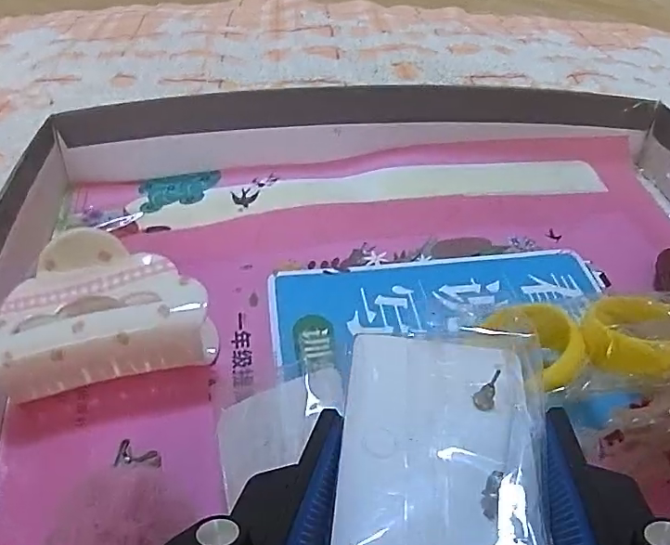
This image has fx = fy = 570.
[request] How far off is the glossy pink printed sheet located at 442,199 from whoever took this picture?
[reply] 0.243 m
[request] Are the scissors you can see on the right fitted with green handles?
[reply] No, the handle loops are yellow.
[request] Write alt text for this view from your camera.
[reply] A gripper holds a clear-wrapped white card with small metallic pieces above a shallow box containing a pink printed sheet and a pale hair claw clip.
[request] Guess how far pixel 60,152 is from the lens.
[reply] 0.234 m
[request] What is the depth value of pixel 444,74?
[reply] 0.333 m
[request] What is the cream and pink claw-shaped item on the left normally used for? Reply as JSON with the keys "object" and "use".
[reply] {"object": "hair claw clip", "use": "holding hair in place"}
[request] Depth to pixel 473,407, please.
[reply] 0.117 m
